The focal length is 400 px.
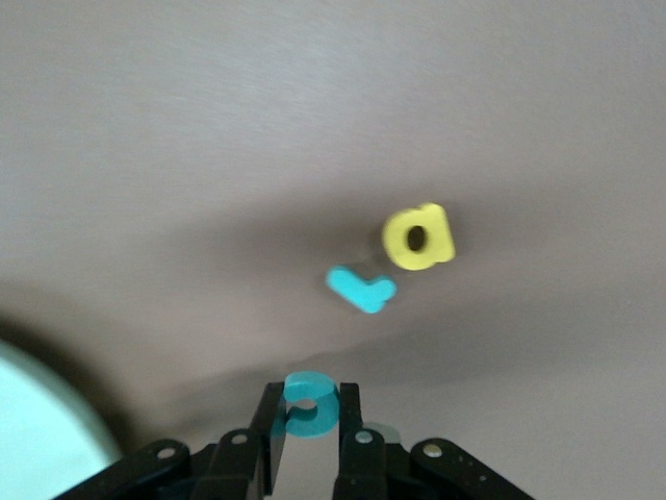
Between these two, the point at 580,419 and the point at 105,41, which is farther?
the point at 580,419

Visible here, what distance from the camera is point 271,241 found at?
0.167 m

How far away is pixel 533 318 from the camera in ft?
0.578

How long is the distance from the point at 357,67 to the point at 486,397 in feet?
0.504

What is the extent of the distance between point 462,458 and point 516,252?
3.70 inches

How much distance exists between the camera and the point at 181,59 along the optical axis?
15.0cm

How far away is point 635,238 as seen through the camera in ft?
0.551

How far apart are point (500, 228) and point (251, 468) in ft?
0.420

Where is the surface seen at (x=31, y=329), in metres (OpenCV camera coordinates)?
(-0.133, 0.033, 0.174)

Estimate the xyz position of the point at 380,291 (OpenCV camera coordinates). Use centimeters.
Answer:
(1.8, 1.5, 16.6)

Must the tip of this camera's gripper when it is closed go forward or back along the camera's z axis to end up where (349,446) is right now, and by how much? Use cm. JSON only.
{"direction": "back", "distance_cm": 5.1}

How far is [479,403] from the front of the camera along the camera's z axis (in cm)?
18.6

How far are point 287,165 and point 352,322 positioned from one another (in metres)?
0.072

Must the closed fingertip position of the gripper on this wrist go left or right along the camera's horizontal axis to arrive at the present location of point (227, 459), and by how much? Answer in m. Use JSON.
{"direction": "left", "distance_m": 0.019}

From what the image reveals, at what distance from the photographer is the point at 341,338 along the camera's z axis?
177mm

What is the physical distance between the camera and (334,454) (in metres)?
0.192

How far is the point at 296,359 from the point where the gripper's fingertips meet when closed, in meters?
0.023

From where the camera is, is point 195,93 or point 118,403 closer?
point 195,93

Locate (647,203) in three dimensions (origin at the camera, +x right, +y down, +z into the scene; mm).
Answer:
(128, -21, 164)

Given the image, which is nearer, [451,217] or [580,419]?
[451,217]

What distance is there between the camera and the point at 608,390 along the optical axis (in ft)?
0.608

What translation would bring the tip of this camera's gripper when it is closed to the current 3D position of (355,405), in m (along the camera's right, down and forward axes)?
(0.017, -0.009, -0.024)

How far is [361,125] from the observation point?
15.6cm

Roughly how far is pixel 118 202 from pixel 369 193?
0.334 ft

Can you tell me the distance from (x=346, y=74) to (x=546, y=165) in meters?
0.087
